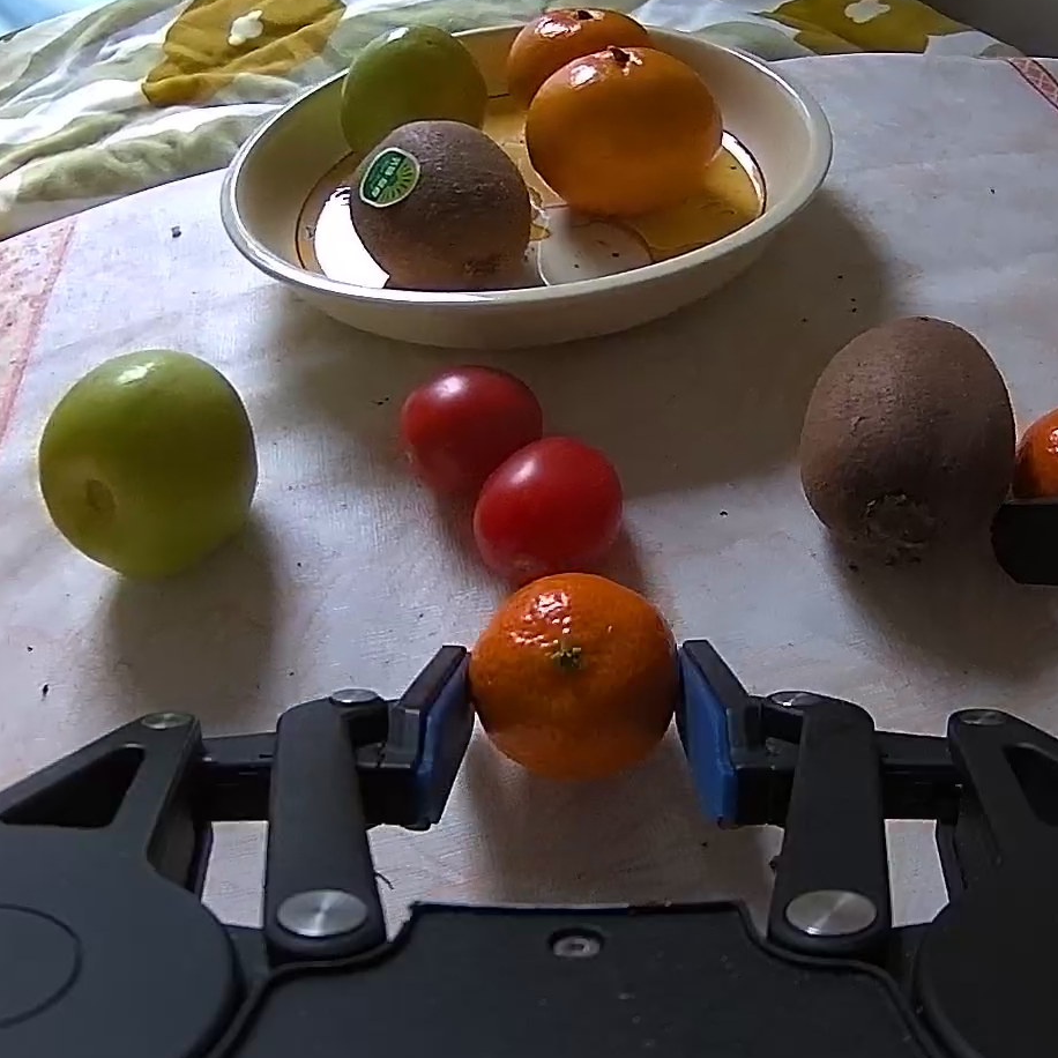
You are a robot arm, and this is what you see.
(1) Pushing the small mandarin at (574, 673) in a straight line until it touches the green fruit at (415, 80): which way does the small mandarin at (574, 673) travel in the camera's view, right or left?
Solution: left
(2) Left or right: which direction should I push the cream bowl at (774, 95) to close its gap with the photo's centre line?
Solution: left
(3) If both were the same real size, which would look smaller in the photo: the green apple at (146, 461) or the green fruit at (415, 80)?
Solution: the green fruit
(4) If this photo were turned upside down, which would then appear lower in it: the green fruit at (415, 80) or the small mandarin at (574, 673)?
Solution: the green fruit
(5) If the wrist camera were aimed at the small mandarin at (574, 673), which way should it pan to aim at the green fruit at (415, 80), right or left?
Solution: left
